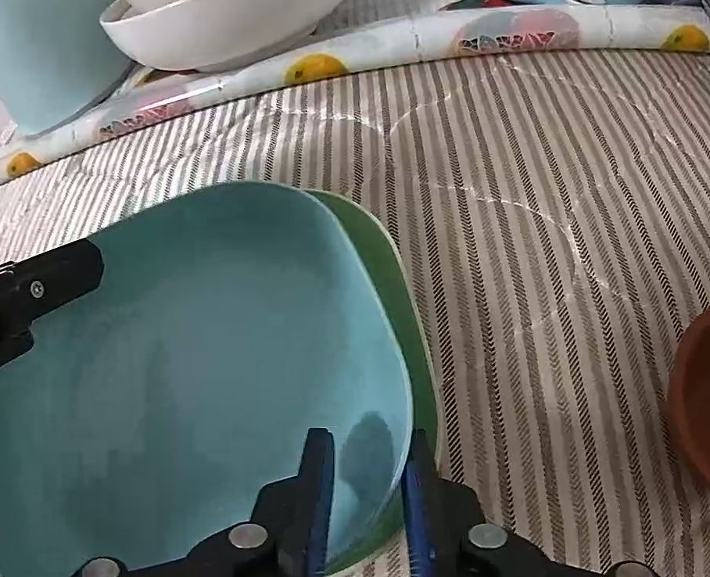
The photo places point column 472, row 84 at a depth of 25 cm.
The depth of point column 689, row 258 is 17 cm.
In the real scene, point column 676, row 249 and point column 472, row 84 are separated by 15 cm, point to point.
From the viewpoint of this photo, point column 442, row 198 is 21 cm away.
Point column 199, row 457 sits 14 cm from the camera.
Straight-line distance, point column 25, row 483 to point column 199, row 457: 7 cm.
